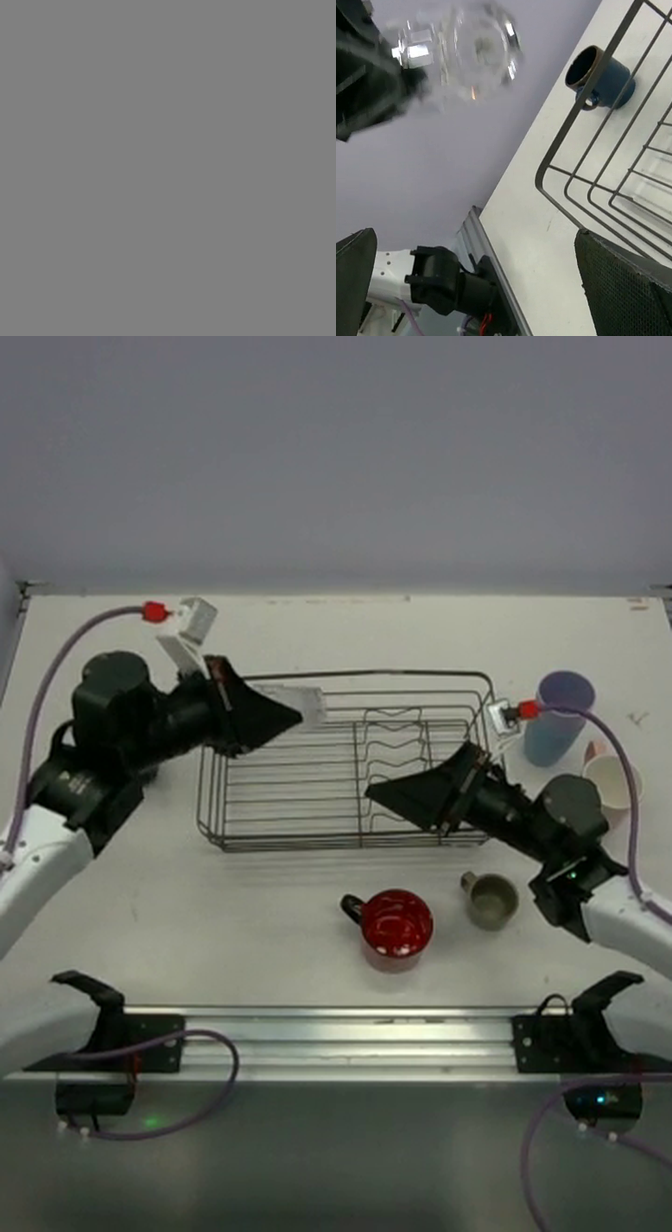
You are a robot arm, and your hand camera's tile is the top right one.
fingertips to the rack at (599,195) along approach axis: 19.6 cm
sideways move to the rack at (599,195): 16.3 cm right
